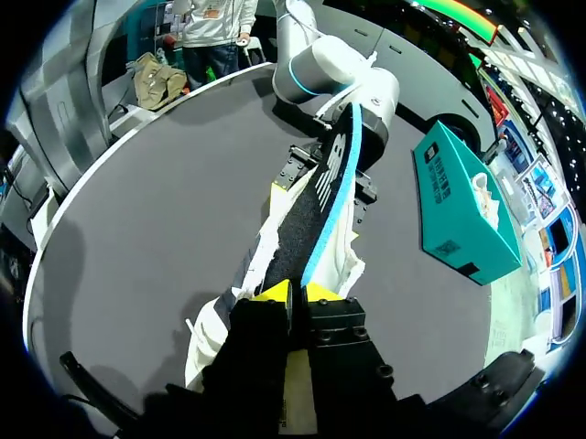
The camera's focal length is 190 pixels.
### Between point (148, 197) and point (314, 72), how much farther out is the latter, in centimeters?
4.5 centimetres

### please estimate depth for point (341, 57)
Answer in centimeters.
24.6 centimetres

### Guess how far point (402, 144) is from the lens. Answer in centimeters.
52.4 centimetres

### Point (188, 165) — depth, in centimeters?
27.3 centimetres

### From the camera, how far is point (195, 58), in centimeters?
83.7 centimetres

